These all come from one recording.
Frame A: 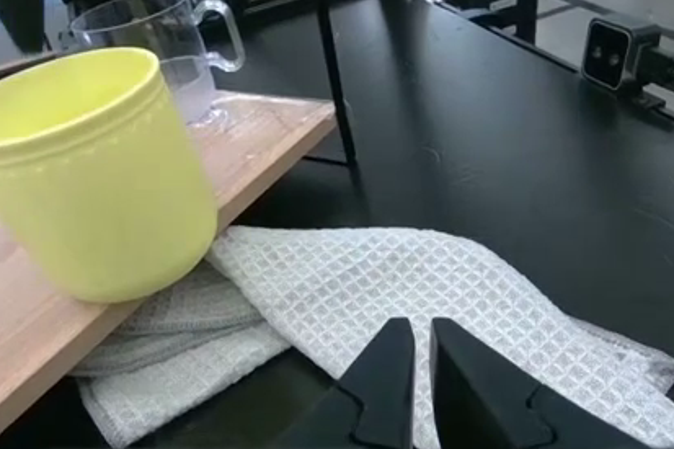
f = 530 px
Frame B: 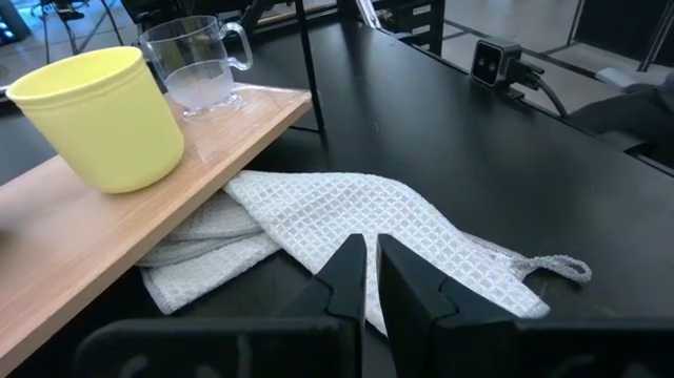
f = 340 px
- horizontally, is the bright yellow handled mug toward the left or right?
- Left
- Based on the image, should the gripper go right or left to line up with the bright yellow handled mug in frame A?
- Left
